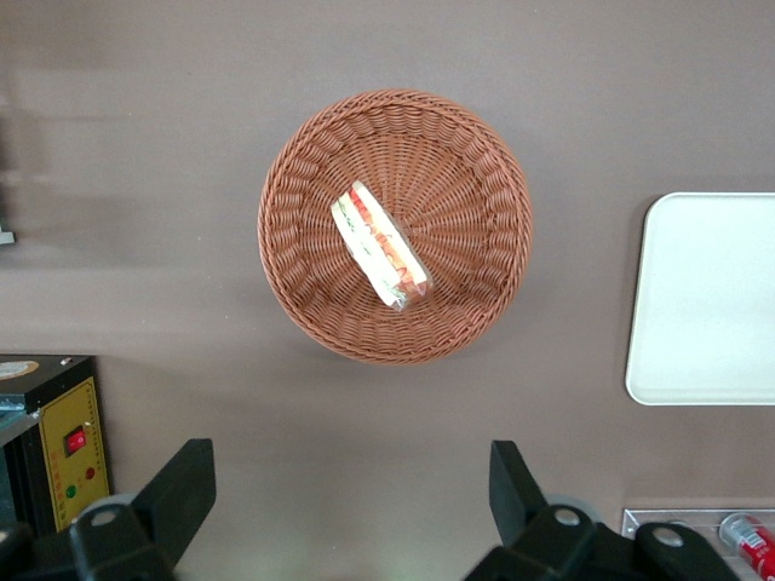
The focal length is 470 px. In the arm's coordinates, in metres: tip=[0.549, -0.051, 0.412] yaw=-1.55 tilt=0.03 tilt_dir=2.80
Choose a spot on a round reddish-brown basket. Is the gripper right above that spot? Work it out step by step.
Round reddish-brown basket: at (437, 168)
Spot straight below the gripper: (379, 294)
Offset right in the image ≈ 0.065 m
Offset up in the image ≈ 0.122 m
Image right, in the arm's axes = (cos(yaw), sin(yaw)) = (cos(-1.55), sin(-1.55)) = (0.021, -1.000)
Image up, in the arm's axes = (-sin(yaw), cos(yaw)) = (1.000, 0.021)
Move = offset right × image right + offset up × image up = 0.065 × (0.021, -1.000) + 0.122 × (1.000, 0.021) = (0.123, -0.062) m
New position = tip + move = (0.549, -0.051) + (0.123, -0.062) = (0.672, -0.113) m
Length of the move = √(0.123² + (-0.062)²) = 0.138 m
Lined up (within 0.02 m)? 0.138 ≥ 0.02, so no
